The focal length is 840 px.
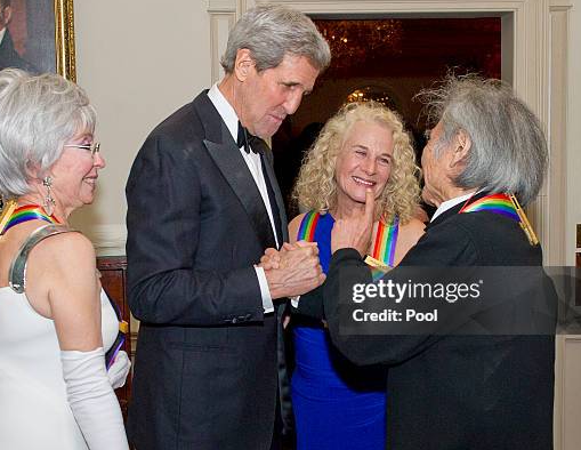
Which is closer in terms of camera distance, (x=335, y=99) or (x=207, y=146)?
(x=207, y=146)

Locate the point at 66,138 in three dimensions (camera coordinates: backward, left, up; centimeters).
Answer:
(-189, 50, 19)

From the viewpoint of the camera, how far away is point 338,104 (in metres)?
10.3

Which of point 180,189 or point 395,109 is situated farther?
point 395,109

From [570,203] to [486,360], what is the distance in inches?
116

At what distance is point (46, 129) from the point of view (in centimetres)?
185

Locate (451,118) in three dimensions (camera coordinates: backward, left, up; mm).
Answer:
(-2014, -385, 255)

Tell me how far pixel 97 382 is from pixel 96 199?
265 centimetres

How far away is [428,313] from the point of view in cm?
186

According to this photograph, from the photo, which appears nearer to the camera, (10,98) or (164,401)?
(10,98)

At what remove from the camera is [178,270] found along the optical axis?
6.77 feet

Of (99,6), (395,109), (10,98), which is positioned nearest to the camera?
(10,98)

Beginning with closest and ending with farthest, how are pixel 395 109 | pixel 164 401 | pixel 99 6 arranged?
pixel 164 401
pixel 99 6
pixel 395 109

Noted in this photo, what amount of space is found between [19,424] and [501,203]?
118 centimetres

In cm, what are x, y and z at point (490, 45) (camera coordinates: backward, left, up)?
(-977, -232, 209)

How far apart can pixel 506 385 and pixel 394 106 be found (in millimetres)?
8702

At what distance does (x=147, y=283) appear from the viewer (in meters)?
2.07

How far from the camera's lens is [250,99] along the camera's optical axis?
7.52 feet

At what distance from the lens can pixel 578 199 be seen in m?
4.59

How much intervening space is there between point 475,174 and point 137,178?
32.9 inches

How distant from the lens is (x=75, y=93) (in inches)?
75.4

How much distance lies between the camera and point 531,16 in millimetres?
4414

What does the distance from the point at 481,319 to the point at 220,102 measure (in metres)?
0.93
